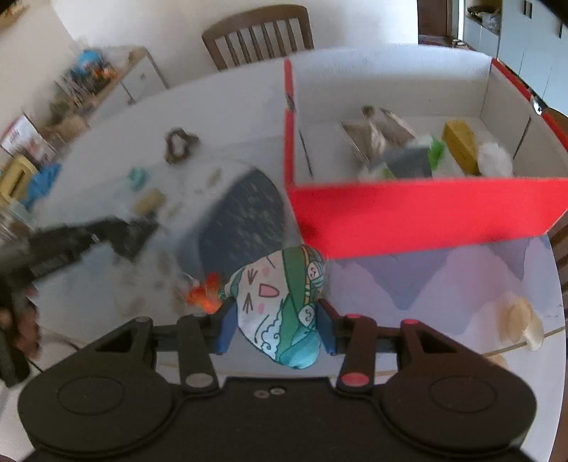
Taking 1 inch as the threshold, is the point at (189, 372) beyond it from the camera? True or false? True.
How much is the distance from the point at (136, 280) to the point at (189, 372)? 11.3 inches.
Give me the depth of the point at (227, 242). 11.4 inches.
